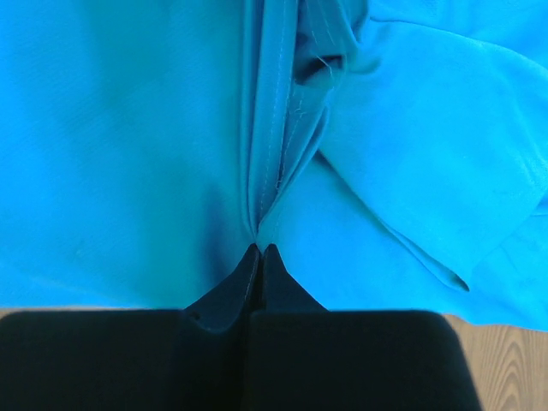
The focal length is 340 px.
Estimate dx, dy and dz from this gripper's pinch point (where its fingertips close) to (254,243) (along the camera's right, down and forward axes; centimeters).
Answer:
(-0.5, -0.2, 1.6)

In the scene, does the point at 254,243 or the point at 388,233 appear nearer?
the point at 254,243

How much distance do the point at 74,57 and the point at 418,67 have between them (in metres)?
0.16

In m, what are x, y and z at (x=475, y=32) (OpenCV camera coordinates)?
(0.104, -0.092, 0.174)

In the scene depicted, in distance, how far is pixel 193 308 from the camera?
8.2 cm

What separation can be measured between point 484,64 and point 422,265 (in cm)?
11.7

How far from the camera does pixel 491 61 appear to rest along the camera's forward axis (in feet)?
0.58

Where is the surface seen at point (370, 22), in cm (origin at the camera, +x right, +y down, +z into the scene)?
(4.4, -8.7, 15.7)

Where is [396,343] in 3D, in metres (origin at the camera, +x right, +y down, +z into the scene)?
(0.012, 0.013, 0.032)

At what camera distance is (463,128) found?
0.19m

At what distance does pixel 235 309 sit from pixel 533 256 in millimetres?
233

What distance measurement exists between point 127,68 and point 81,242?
0.271 feet

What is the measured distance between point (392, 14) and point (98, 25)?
0.434 ft

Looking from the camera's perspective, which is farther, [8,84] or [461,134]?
[461,134]

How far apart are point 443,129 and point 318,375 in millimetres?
187

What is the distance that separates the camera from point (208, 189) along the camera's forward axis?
16.5 centimetres

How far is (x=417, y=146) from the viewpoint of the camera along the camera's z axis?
184 mm

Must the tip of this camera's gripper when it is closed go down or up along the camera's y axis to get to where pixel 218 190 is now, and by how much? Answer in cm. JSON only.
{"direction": "up", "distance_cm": 2.8}

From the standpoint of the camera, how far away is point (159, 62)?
0.489 ft

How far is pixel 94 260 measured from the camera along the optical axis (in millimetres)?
162

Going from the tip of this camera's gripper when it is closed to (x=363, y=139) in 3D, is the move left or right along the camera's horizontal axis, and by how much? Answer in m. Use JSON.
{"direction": "right", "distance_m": 0.050}

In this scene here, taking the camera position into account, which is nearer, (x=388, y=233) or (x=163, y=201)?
(x=163, y=201)

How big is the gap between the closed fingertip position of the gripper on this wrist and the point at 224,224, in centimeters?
3.2

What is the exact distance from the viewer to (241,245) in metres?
0.18

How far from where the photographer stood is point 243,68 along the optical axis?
6.03 inches
